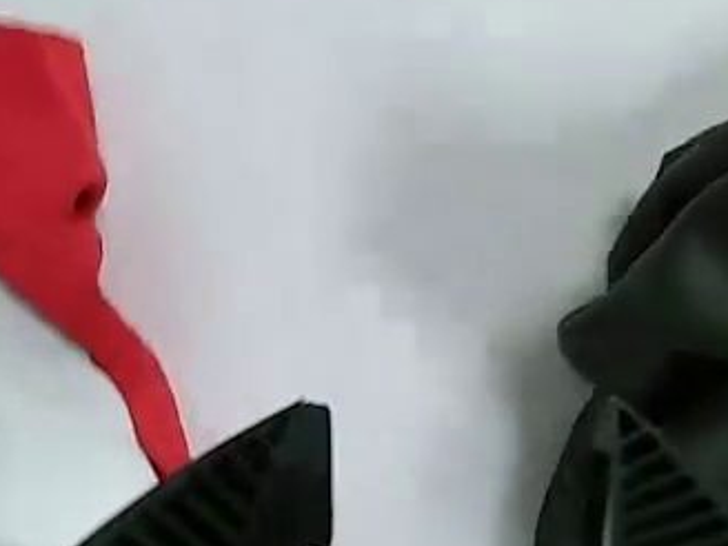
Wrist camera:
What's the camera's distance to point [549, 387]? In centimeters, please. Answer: 26.2
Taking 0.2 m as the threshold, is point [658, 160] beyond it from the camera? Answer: yes
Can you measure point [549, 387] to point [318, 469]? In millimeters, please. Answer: 148
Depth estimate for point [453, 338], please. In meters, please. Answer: 0.266
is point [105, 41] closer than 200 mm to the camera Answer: no
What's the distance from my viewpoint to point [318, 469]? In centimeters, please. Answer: 12.5
